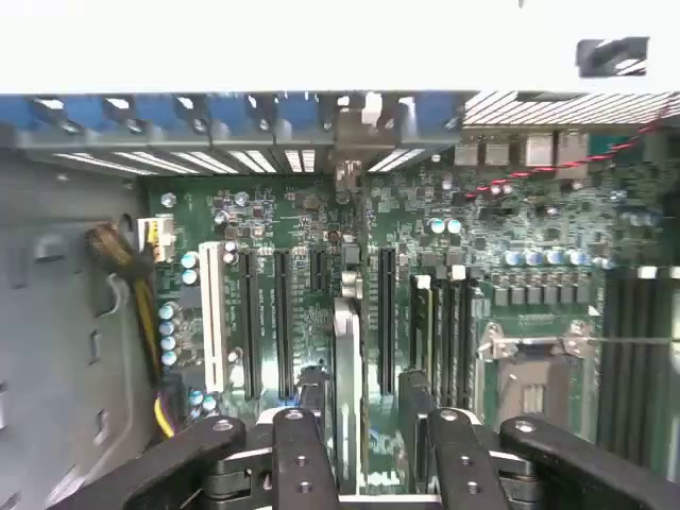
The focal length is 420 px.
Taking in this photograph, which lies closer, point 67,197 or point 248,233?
point 67,197

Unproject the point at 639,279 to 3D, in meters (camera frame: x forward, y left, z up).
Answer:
(0.261, -0.190, -0.012)

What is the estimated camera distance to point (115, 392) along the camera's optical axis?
0.681 feet

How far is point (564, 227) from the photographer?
0.839ft

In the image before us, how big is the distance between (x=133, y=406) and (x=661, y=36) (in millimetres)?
263

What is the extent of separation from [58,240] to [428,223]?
18.6cm

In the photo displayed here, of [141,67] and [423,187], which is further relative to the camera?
[423,187]

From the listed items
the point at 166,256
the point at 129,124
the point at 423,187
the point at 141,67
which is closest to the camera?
the point at 141,67

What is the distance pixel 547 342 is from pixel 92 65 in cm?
26.6

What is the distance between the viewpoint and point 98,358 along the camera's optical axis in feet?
0.63

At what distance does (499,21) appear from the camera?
95 millimetres

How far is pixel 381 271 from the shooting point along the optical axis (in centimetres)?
24.8

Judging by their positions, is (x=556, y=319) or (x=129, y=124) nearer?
(x=129, y=124)

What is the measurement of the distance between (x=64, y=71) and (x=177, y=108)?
35mm

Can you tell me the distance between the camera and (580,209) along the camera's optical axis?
255mm

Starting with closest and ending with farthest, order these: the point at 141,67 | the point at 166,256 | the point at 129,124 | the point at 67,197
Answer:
the point at 141,67 < the point at 129,124 < the point at 67,197 < the point at 166,256

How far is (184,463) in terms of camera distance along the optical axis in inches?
3.25

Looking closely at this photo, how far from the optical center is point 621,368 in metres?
0.27

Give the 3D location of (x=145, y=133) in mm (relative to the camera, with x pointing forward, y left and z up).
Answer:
(132, 62, 40)

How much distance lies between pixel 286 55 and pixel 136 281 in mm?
170

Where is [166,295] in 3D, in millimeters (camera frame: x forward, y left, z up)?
(244, 101, -21)

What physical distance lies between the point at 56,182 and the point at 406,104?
137mm

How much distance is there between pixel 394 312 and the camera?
0.25m
